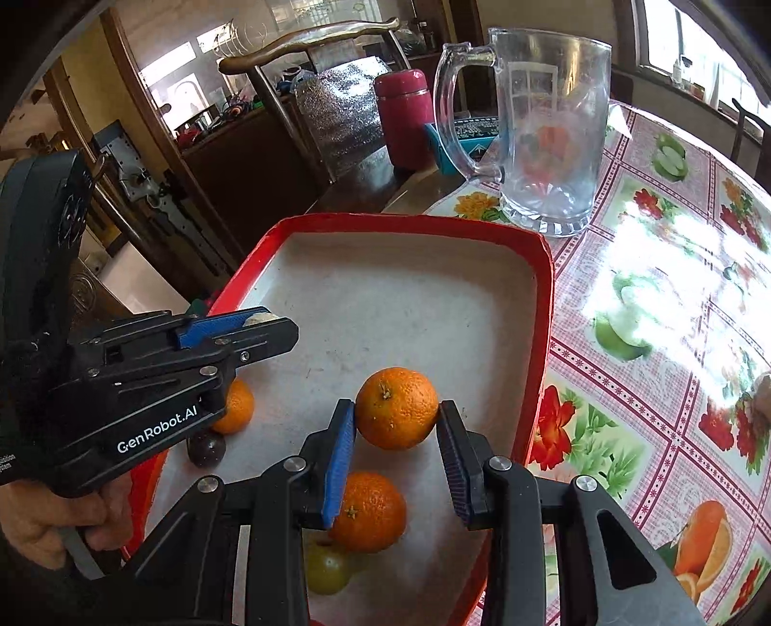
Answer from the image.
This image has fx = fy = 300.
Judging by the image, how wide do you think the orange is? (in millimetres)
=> It's about 33 mm across.
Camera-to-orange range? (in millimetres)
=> Roughly 108 mm from the viewpoint.
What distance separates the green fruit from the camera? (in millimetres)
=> Roughly 90 mm from the viewpoint.
